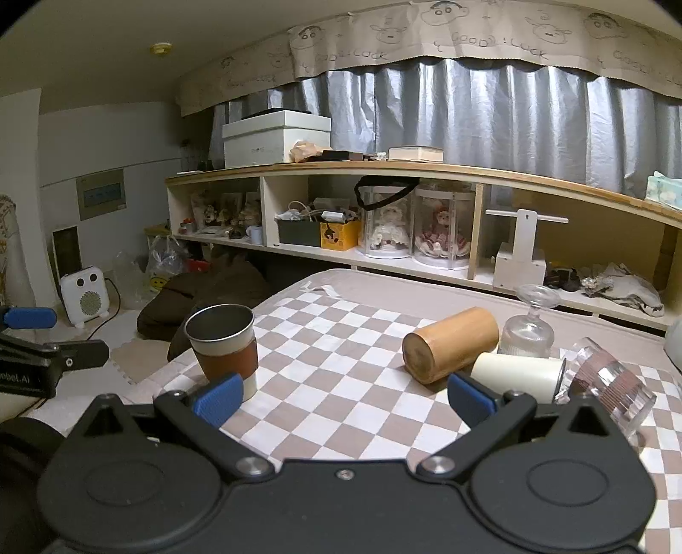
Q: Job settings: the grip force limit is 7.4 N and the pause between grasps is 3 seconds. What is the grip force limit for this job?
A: The grip force limit is 7.4 N.
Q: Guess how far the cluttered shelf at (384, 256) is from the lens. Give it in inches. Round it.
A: About 37 inches
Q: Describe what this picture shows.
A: A dark gripper with blue-tipped fingers faces several cups and other vessels on a covered table, with a long shelf of dolls and boxes and a silvery curtain behind.
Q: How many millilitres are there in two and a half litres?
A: There are 2,500 millilitres in two and a half litres.
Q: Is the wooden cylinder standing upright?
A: No, it is lying on its side.
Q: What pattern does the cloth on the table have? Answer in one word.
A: Checkered
